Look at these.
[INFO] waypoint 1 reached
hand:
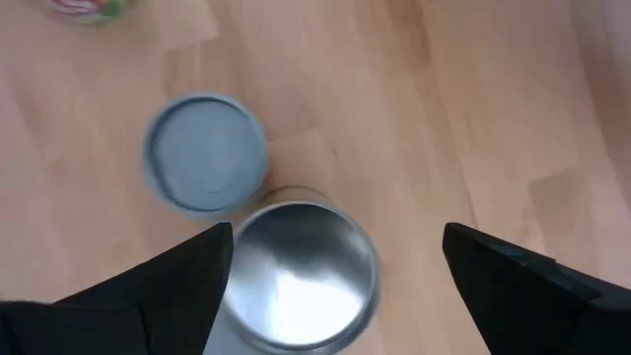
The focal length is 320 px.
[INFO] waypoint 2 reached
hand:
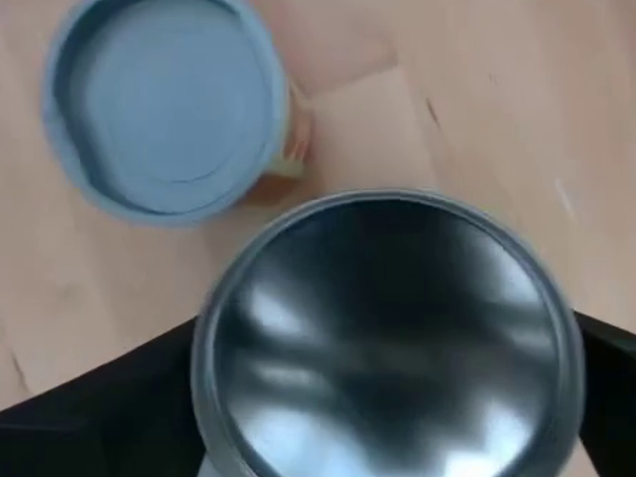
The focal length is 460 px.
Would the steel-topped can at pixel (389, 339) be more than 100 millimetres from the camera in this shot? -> no
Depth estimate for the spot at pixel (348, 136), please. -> 172 millimetres
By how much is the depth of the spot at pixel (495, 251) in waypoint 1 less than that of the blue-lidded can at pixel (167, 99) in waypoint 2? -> 51 millimetres
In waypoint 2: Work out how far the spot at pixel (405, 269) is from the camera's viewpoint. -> 81 millimetres
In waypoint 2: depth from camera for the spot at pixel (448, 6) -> 162 millimetres
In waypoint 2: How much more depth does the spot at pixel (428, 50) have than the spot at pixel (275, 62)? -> 48 millimetres
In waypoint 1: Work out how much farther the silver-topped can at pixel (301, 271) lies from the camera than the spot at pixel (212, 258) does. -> 47 millimetres
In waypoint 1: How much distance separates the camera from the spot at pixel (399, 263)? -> 234 millimetres
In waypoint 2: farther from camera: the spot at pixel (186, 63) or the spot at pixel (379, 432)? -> the spot at pixel (186, 63)
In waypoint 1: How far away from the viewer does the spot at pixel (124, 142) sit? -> 220 millimetres
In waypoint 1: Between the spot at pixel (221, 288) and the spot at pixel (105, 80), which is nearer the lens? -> the spot at pixel (221, 288)
